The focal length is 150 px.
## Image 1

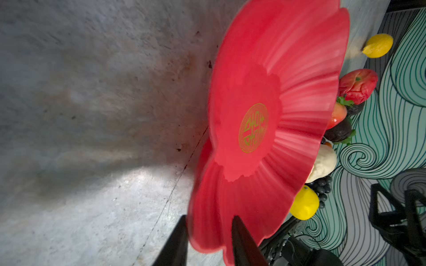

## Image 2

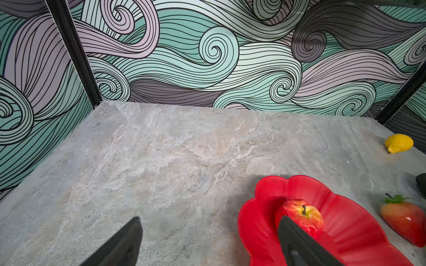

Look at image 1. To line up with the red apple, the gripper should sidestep right.
